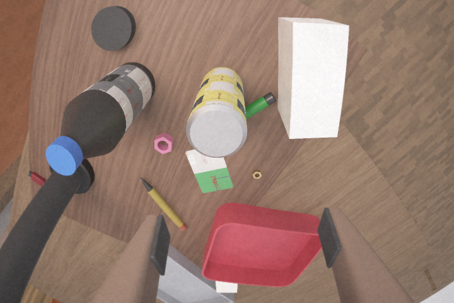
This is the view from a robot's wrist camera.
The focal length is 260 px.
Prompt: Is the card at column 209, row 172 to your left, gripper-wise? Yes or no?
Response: Yes

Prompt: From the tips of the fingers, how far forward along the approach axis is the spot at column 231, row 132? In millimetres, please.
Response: That'd be 115 millimetres.

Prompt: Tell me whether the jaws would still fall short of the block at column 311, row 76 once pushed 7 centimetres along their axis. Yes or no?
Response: Yes

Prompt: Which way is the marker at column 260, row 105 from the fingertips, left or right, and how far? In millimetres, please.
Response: From here, 35 millimetres to the right.

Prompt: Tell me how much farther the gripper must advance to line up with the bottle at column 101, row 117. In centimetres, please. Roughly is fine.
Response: About 12 centimetres along the axis.

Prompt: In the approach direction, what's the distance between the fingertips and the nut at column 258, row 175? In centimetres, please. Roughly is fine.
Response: I'd say 23 centimetres.

